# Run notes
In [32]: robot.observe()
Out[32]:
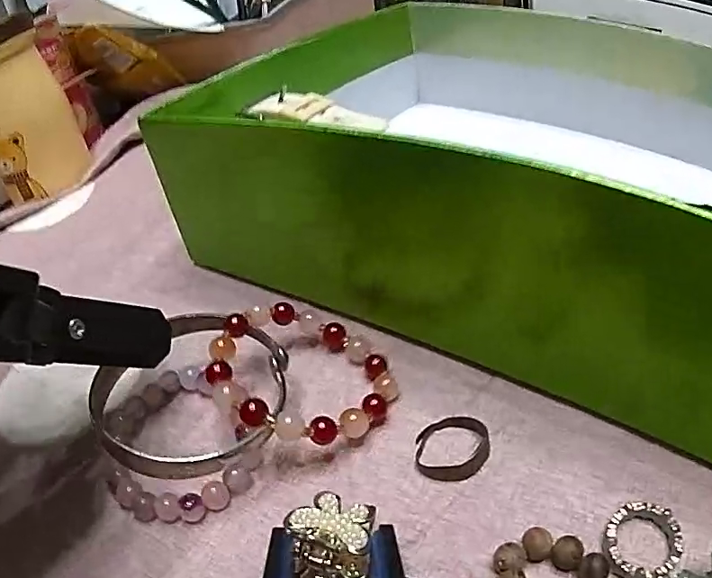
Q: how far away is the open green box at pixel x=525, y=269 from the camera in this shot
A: 5.4 inches.
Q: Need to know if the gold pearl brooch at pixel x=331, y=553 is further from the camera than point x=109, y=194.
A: Nope.
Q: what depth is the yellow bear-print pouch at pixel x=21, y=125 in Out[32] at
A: 12.5 inches.
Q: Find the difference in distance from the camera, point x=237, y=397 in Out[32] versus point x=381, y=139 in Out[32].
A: 1.1 inches.
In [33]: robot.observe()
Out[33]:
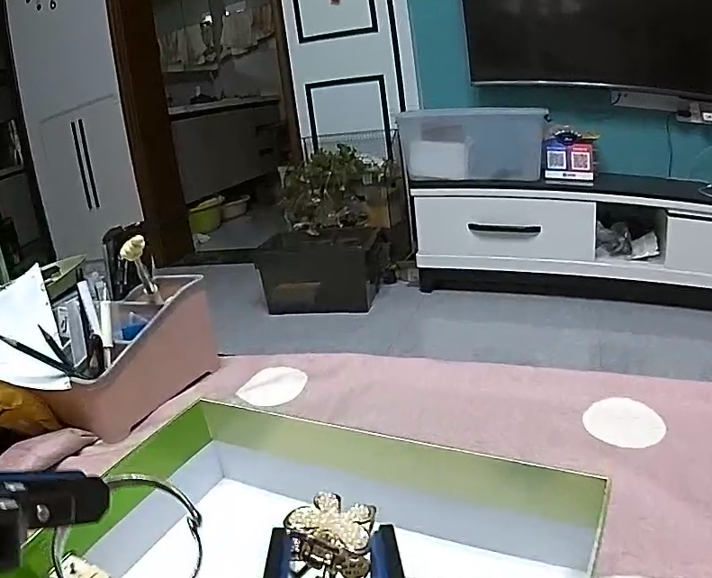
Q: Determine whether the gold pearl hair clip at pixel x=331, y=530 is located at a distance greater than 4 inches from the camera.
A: Yep.
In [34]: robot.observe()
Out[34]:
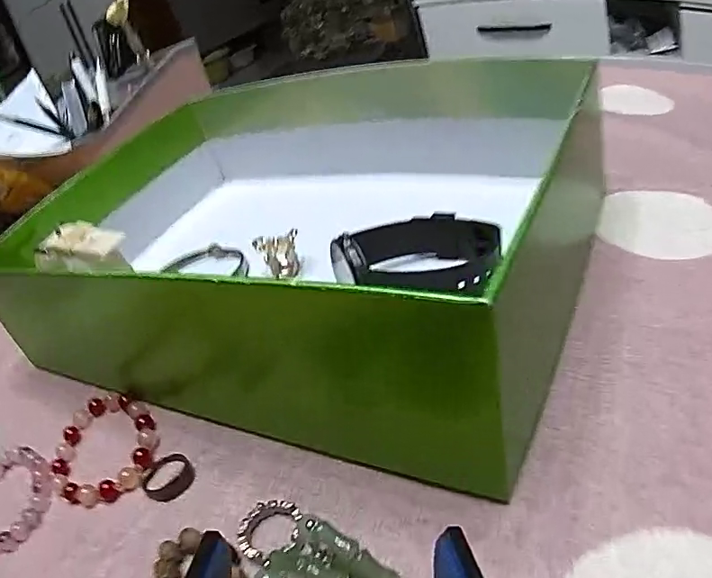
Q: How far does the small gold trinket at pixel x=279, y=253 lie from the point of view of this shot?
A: 10.9 inches.
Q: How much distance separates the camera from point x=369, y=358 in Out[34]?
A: 5.3 inches.
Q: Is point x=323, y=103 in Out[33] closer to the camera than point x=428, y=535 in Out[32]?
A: Nope.
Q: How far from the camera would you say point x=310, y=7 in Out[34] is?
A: 72.3 inches.
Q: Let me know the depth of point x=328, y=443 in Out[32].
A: 6.0 inches.
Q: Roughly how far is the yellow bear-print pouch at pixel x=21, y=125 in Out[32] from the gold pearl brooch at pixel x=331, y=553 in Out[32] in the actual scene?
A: 13.6 inches.
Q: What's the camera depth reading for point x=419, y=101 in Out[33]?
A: 79.7 inches.
